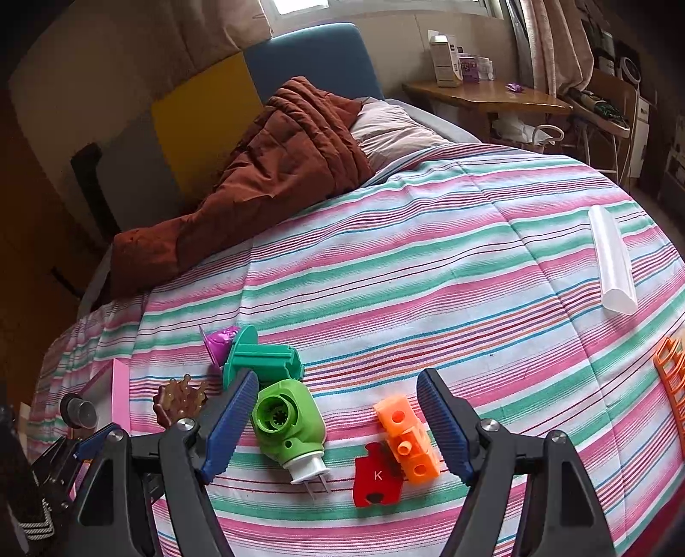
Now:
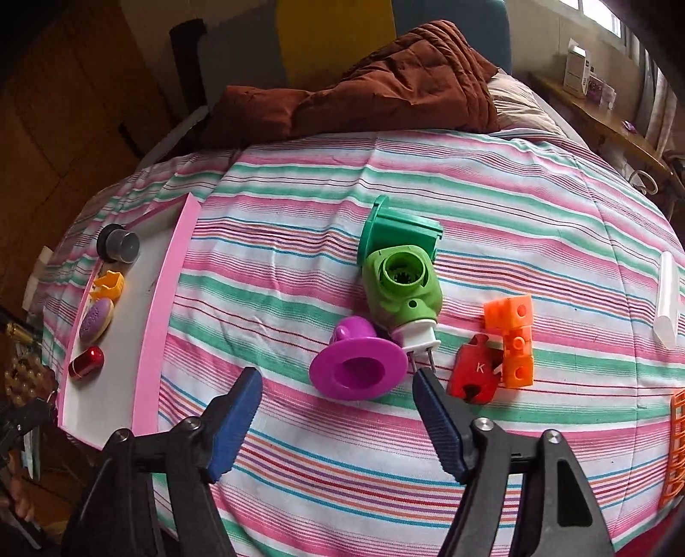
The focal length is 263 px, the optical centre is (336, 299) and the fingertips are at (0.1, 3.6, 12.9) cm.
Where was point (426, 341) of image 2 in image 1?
[311, 471]
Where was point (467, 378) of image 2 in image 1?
[367, 488]
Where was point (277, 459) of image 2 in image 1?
out of view
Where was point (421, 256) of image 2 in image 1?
[283, 395]
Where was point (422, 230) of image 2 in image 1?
[276, 362]
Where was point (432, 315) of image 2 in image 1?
[311, 448]
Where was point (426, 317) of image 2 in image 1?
[304, 453]
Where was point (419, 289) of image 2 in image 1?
[291, 429]
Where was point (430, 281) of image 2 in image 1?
[301, 416]
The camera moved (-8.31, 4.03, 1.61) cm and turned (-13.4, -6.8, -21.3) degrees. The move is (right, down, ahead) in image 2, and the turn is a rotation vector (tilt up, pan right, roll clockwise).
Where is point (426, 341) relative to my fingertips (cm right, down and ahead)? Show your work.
In image 1: (311, 471)
Lens distortion: too large to triangulate
Depth by eye ≈ 15.2 cm
Right of the camera ≈ 5.5 cm
Down from the camera ≈ 2.6 cm
Offset = (right, down, depth) - fingertips = (5.5, 2.6, 15.2) - (0.1, 3.6, 12.9) = (5.4, -1.0, 2.3) cm
Between the fingers? no
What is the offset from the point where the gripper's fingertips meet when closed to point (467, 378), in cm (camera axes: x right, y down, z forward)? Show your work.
In image 1: (367, 488)
Lens distortion: too large to triangulate
Depth by eye ≈ 14.4 cm
Right of the camera ≈ 8.1 cm
Down from the camera ≈ 4.9 cm
Offset = (right, down, depth) - fingertips = (8.1, 4.9, 14.4) - (0.1, 3.6, 12.9) = (8.0, 1.3, 1.5) cm
Between the fingers? no
